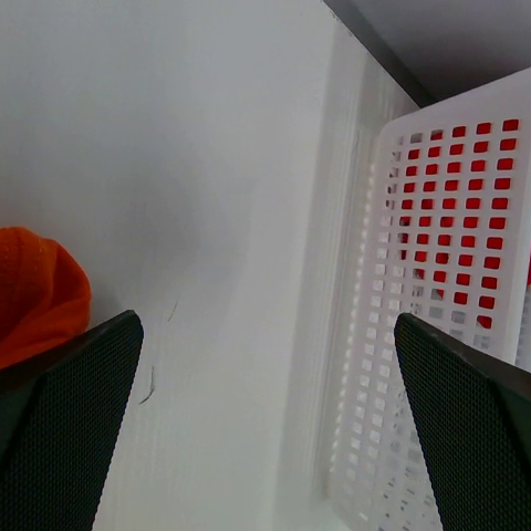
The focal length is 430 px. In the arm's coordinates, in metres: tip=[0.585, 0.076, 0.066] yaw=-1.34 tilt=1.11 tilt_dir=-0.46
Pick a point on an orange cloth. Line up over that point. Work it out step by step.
Orange cloth: at (3, 295)
Going straight down, the gripper lands at: (178, 301)
Error right in the picture ≈ -0.072 m
Error up in the picture ≈ 0.015 m
Picture right, in the arm's axes = (cos(yaw), sin(yaw)) = (cos(-1.34), sin(-1.34)) = (0.229, -0.973)
Picture up, in the arm's axes = (-sin(yaw), cos(yaw)) = (0.973, 0.229)
Move = error right * picture right + error up * picture up = -0.072 * (0.229, -0.973) + 0.015 * (0.973, 0.229) = (-0.002, 0.073) m
New position = tip + move = (0.585, 0.076) + (-0.002, 0.073) = (0.583, 0.149) m
Length of the move = sqrt((-0.002)^2 + 0.073^2) = 0.073 m
Lined up to begin with (within 0.02 m)? 0.073 >= 0.02, so no
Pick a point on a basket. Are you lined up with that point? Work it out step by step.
Basket: at (446, 248)
Going straight down, the gripper lands at: (178, 301)
Error right in the picture ≈ 0.136 m
Error up in the picture ≈ 0.017 m
Picture right, in the arm's axes = (cos(yaw), sin(yaw)) = (cos(-1.34), sin(-1.34)) = (0.229, -0.973)
Picture up, in the arm's axes = (-sin(yaw), cos(yaw)) = (0.973, 0.229)
Move = error right * picture right + error up * picture up = 0.136 * (0.229, -0.973) + 0.017 * (0.973, 0.229) = (0.048, -0.128) m
New position = tip + move = (0.585, 0.076) + (0.048, -0.128) = (0.633, -0.052) m
Length of the move = sqrt(0.048^2 + (-0.128)^2) = 0.137 m
Lined up (within 0.02 m)? 0.137 >= 0.02, so no
